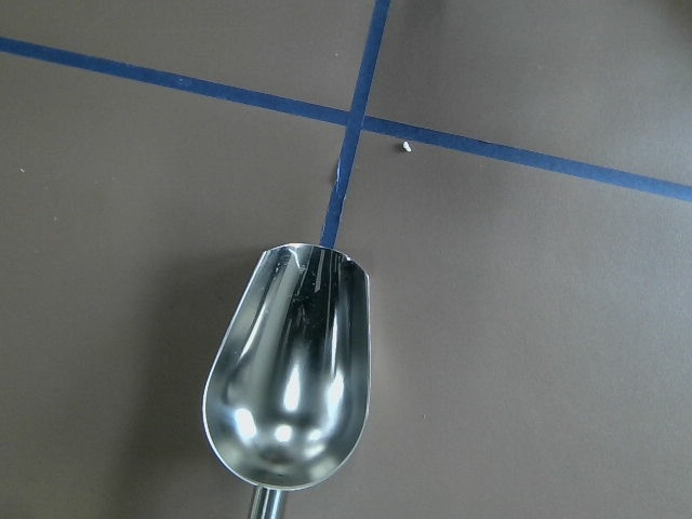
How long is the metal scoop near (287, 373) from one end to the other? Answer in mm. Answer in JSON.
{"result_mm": 151}
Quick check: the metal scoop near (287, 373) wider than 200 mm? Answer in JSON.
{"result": false}
